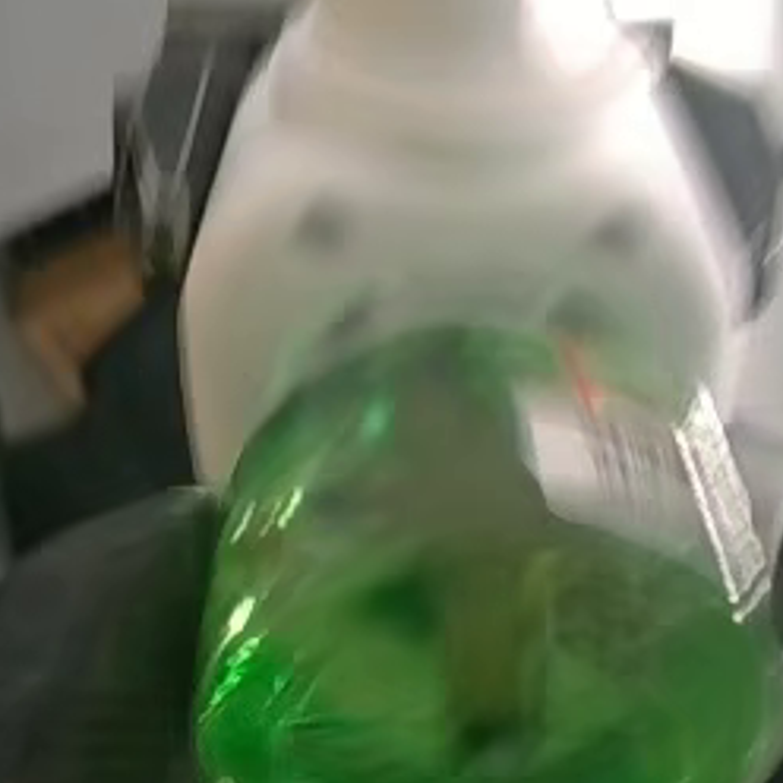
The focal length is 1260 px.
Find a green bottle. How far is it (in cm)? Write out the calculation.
Pixel: (497, 674)
Edge pixels: (209, 618), (765, 618)
Apparent span = 765 - 209 = 556 px
True span ≈ 4.1 cm
Depth = focal length · true span / apparent span = 1260 · 4.1 / 556 = 9.3 cm
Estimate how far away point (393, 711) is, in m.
0.09
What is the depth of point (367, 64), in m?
0.12
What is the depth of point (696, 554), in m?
0.09
